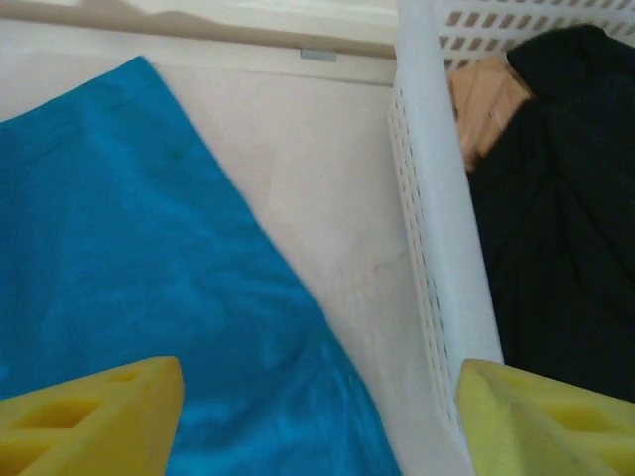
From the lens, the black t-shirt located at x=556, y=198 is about 18.8 cm away.
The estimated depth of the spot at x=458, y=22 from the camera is 18.7 cm.
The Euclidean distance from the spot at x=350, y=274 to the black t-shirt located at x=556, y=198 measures 11.0 cm.
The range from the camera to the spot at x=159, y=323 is 19.1 cm.
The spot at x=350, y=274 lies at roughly 22.1 cm from the camera.
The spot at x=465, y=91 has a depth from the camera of 20.4 cm.
